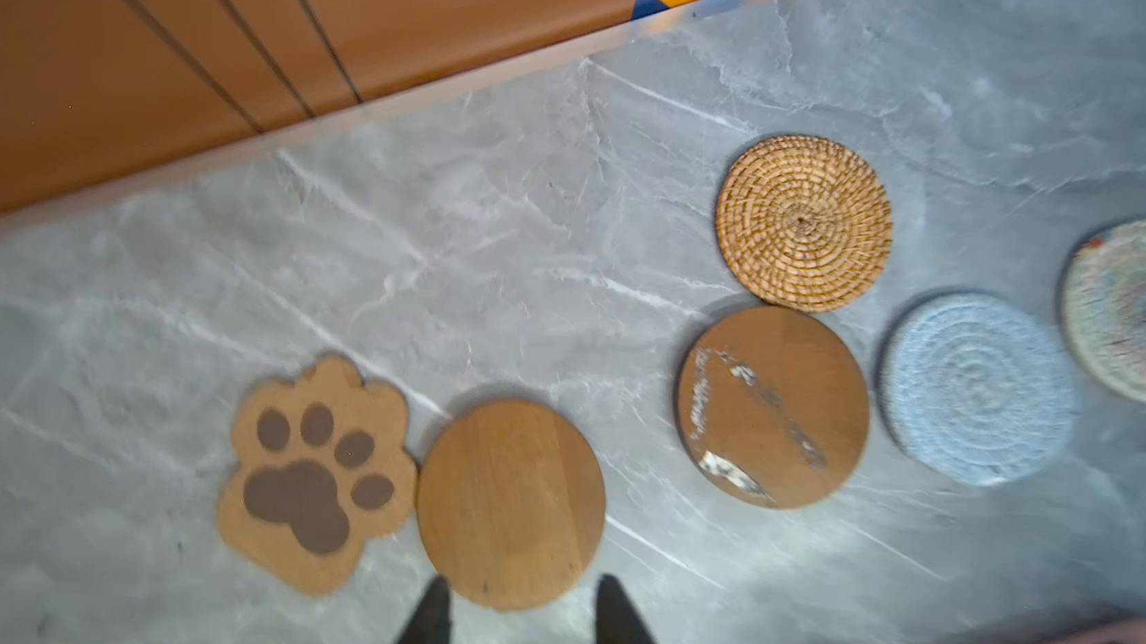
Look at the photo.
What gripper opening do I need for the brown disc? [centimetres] 10.9
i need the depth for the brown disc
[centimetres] 26.4
